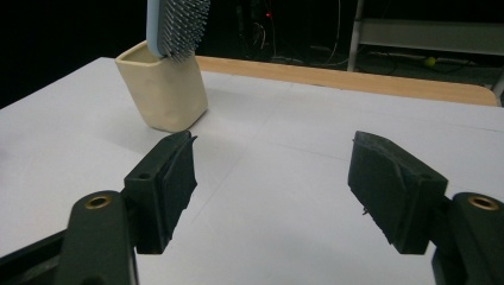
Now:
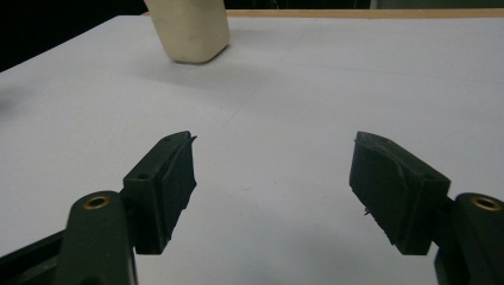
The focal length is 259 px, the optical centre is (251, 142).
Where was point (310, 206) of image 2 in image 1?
out of view
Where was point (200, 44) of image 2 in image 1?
[176, 117]
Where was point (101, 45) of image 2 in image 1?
[80, 96]
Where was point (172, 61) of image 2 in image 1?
[150, 127]
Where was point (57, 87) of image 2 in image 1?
[30, 149]
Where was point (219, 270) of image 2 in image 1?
out of view
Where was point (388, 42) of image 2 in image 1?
[356, 121]
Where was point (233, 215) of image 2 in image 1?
out of view
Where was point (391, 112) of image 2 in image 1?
[353, 212]
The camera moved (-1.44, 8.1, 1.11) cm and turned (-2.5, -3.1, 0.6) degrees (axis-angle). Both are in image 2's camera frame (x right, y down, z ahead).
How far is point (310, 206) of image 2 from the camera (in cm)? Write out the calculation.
Match in image 1: out of view, so can't triangulate
Estimated depth ≈ 17.5 cm
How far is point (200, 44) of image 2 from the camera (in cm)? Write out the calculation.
Match in image 1: (176, 117)
Lens distortion: small
Without the rotation = (176, 117) rotated by (2.5, 3.1, -0.6) degrees = (190, 107)
Disparity in y = 107 − 44 = 63 px
Pixels from centre = 107 − 142 = -35 px
Depth = (focal length × move down − pixels from centre × move ahead) ÷ disparity = (259 × 8.1 − (-35) × 1.11) ÷ 63 = (2097.9 − (-38.85)) ÷ 63 = 2136.75 ÷ 63 = 33.9 cm
